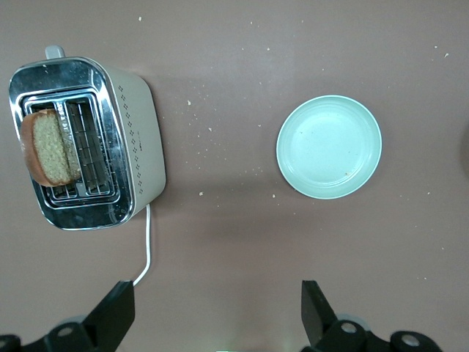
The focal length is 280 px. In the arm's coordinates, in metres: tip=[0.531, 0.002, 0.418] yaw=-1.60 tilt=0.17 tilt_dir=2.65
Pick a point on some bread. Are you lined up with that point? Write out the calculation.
Bread: at (47, 159)
Going straight down, the gripper lands at: (247, 159)
Gap right in the picture ≈ -0.258 m
Gap up in the picture ≈ 0.040 m
Picture right, in the arm's axes = (cos(yaw), sin(yaw)) = (cos(-1.60), sin(-1.60)) = (-0.029, -1.000)
Picture up, in the arm's axes = (-sin(yaw), cos(yaw)) = (1.000, -0.029)
Move = gap right · picture right + gap up · picture up = -0.258 · (-0.029, -1.000) + 0.040 · (1.000, -0.029) = (0.047, 0.257) m
Target = tip + move = (0.531, 0.002) + (0.047, 0.257) = (0.578, 0.259) m
Distance to move = √(0.047² + 0.257²) = 0.261 m
Lined up (within 0.02 m)? 0.261 ≥ 0.02, so no
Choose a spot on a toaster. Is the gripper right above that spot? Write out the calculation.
Toaster: at (103, 104)
Going straight down, the gripper lands at: (247, 159)
Gap right in the picture ≈ -0.188 m
Gap up in the picture ≈ 0.111 m
Picture right, in the arm's axes = (cos(yaw), sin(yaw)) = (cos(-1.60), sin(-1.60)) = (-0.029, -1.000)
Picture up, in the arm's axes = (-sin(yaw), cos(yaw)) = (1.000, -0.029)
Move = gap right · picture right + gap up · picture up = -0.188 · (-0.029, -1.000) + 0.111 · (1.000, -0.029) = (0.116, 0.185) m
Target = tip + move = (0.531, 0.002) + (0.116, 0.185) = (0.647, 0.187) m
Distance to move = √(0.116² + 0.185²) = 0.218 m
Lined up (within 0.02 m)? 0.218 ≥ 0.02, so no
